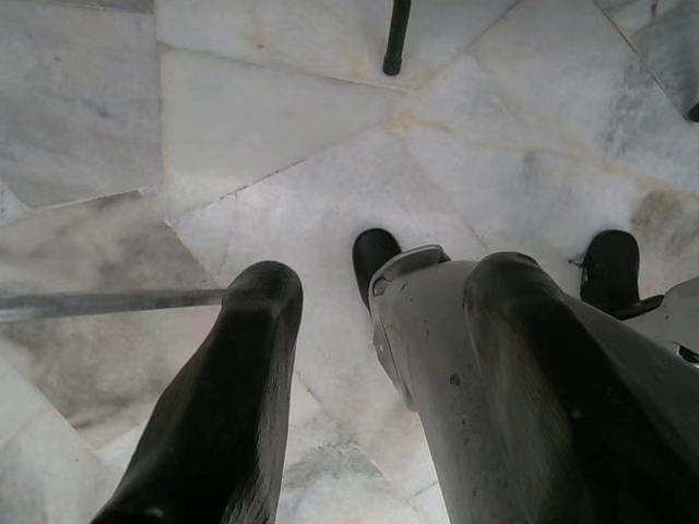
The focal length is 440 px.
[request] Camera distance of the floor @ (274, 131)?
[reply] about 22.5 inches
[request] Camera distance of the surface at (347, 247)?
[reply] about 23.0 inches
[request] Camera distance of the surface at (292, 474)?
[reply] about 24.2 inches
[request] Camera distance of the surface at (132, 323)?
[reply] about 23.3 inches
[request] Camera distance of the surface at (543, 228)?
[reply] about 23.0 inches
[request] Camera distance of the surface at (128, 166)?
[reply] about 22.5 inches
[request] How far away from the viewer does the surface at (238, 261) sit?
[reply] about 23.1 inches
